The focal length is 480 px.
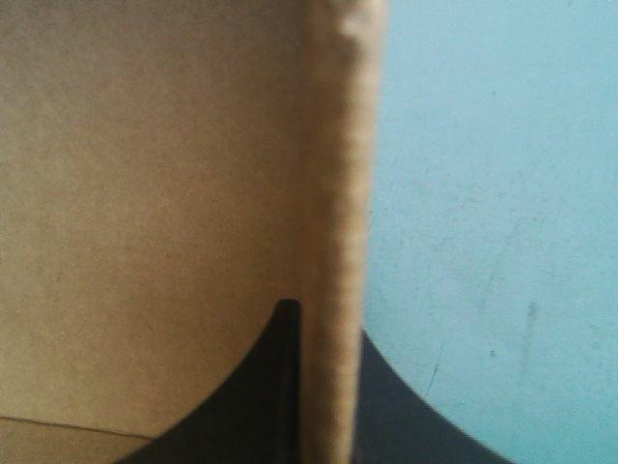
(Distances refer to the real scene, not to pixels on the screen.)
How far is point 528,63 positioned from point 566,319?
0.170 metres

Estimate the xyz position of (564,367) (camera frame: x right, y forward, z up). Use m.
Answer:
(0.161, 0.301, -0.099)

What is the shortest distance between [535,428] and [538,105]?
20.6cm

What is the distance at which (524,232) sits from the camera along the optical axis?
0.311 metres

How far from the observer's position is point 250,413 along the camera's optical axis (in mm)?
72

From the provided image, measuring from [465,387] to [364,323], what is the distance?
7.3cm

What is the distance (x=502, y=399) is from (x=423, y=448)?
0.273m

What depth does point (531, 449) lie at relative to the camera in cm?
29.5

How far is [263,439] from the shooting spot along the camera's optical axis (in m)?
0.064

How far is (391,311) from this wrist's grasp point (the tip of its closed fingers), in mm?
192

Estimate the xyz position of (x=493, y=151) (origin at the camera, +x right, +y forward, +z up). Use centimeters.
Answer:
(12.3, 31.7, 3.9)

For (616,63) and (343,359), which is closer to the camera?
(343,359)

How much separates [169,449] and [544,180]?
312 millimetres

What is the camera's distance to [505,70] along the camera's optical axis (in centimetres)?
32.5

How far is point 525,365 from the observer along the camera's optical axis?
0.989 feet

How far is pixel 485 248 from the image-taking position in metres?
0.310

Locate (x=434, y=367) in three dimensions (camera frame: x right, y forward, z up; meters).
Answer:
(0.079, 0.301, -0.099)

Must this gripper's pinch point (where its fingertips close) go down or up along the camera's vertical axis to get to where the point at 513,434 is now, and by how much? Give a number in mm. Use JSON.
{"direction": "down", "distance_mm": 106}

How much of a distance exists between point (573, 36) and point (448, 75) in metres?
0.090

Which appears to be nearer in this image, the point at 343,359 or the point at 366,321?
the point at 343,359

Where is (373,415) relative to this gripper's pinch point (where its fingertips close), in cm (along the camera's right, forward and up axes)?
(0.8, -5.0, 0.1)

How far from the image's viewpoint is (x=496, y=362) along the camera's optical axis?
0.302 metres

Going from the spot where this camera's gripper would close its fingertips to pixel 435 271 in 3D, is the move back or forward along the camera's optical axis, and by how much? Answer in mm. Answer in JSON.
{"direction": "forward", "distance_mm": 185}

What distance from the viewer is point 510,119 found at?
320 millimetres

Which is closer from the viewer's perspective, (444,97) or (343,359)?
(343,359)
